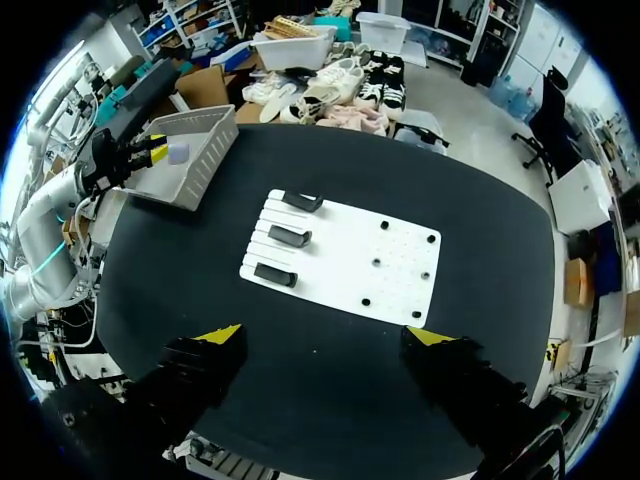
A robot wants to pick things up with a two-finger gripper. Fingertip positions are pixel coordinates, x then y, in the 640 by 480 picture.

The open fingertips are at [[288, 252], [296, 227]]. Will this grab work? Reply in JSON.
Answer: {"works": true}

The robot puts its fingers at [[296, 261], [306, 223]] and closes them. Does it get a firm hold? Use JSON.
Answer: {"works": true}

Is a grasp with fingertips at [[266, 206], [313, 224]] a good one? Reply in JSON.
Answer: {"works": false, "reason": "misses"}

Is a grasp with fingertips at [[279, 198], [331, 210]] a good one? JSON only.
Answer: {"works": true}

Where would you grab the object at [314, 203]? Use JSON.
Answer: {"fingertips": [[299, 216], [308, 194]]}

